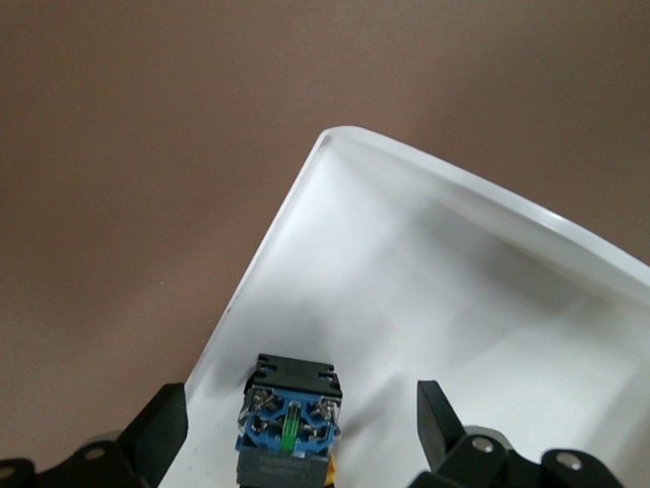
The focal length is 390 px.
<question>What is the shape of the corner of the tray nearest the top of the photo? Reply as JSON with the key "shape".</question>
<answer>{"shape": "rounded"}</answer>
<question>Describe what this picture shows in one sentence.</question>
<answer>A small blue and black electrical-looking part sits in a white tray on a brown surface, with two black gripper fingers reaching in from the bottom edge.</answer>
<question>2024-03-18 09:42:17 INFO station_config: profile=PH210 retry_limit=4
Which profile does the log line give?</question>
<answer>PH210</answer>
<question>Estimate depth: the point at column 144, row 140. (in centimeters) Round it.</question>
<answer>34 cm</answer>
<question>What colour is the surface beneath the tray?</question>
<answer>Brown</answer>
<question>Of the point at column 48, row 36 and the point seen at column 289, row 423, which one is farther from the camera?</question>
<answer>the point at column 48, row 36</answer>
